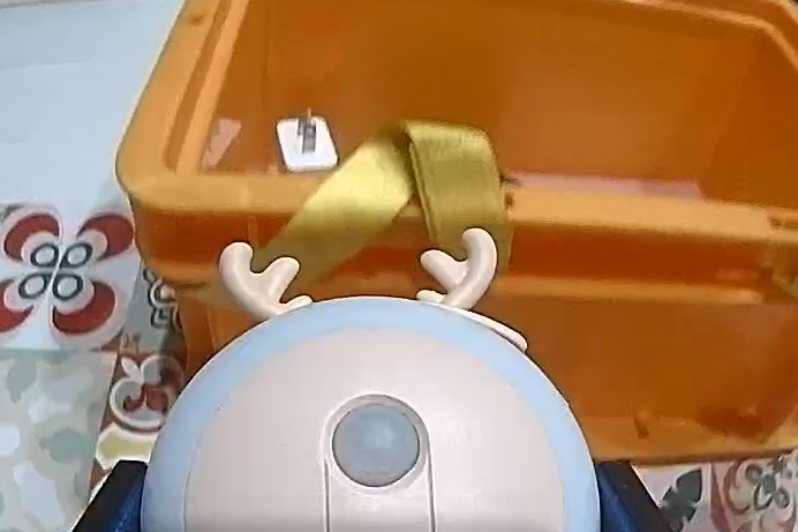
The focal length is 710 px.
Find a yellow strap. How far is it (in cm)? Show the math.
Position in the image: (439, 167)
Opposite edges: (295, 213), (501, 187)
Apparent span = √((501 − 295)² + (213 − 187)²) = 208 px
Real span ≈ 5.2 cm
Depth = focal length × real span ÷ apparent span = 710 × 5.2 ÷ 208 = 17.8 cm
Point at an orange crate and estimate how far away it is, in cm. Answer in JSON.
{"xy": [607, 74], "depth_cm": 34.0}
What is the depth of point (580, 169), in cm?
38.9
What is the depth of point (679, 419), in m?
0.291
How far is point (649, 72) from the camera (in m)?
0.338
